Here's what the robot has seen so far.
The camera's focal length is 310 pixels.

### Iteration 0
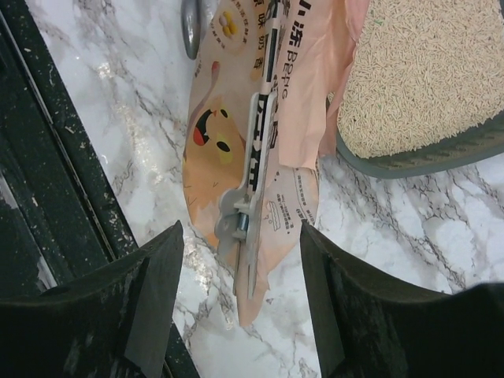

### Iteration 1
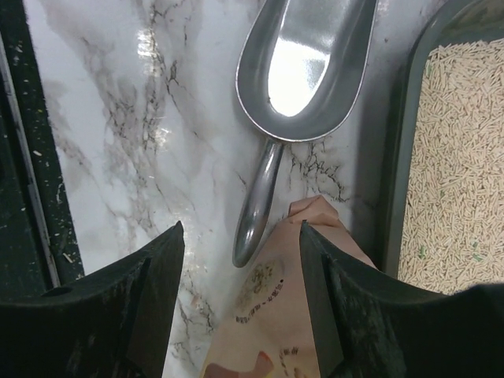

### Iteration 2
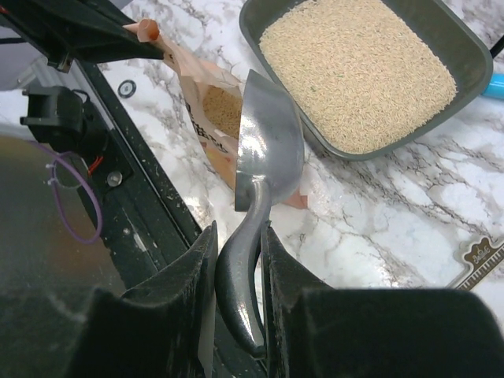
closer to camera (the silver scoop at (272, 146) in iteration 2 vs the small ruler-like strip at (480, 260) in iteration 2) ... silver scoop
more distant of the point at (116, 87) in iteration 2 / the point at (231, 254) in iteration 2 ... point at (116, 87) in iteration 2
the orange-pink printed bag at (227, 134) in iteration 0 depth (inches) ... 8.9
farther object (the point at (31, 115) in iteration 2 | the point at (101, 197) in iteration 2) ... point at (101, 197) in iteration 2
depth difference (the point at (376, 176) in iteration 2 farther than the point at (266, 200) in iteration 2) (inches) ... 12.0
